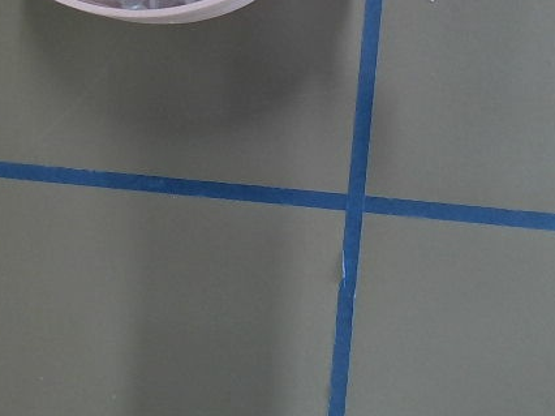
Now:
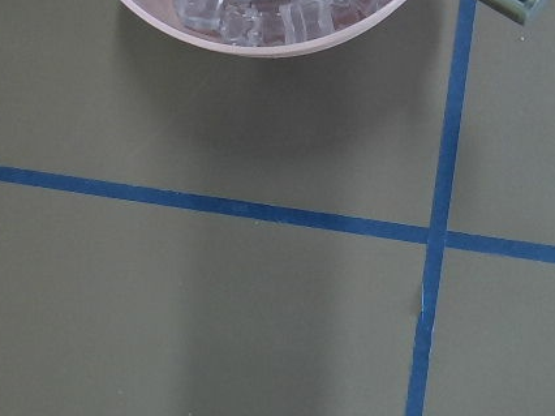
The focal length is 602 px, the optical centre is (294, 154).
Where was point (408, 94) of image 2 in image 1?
[321, 60]
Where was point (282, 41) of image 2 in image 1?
[182, 5]
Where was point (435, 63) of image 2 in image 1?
[347, 28]
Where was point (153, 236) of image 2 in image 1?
[68, 217]
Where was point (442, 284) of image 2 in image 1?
[362, 250]
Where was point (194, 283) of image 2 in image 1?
[113, 263]
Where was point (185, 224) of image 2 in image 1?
[101, 203]
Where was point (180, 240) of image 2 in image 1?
[96, 220]
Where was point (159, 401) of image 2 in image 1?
[82, 384]
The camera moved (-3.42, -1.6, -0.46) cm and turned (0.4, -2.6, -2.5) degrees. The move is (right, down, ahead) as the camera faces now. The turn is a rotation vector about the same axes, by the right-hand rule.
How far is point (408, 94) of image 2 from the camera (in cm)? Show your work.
In image 1: (321, 60)
Lens distortion: small
With the camera's turn undone = (321, 60) rotated by (-0.4, 2.6, 2.5) degrees = (352, 66)
Parallax in x = 352 - 408 = -56 px
Pixels from centre = 352 - 294 = 58 px
Depth = (focal length * move right - pixels from centre * move ahead) / parallax = (602 * (-3.42) - 58 * (-0.46)) / (-56) = (-2058.84 - (-26.68)) / (-56) = -2032.16 / (-56) = 36.3 cm
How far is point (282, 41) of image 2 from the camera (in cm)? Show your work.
In image 1: (182, 5)
Lens distortion: small
With the camera's turn undone = (182, 5) rotated by (-0.4, 2.6, 2.5) degrees = (217, 6)
Parallax in x = 217 - 282 = -65 px
Pixels from centre = 217 - 294 = -77 px
Depth = (focal length * move right - pixels from centre * move ahead) / parallax = (602 * (-3.42) - (-77) * (-0.46)) / (-65) = (-2058.84 - 35.42) / (-65) = -2094.26 / (-65) = 32.2 cm
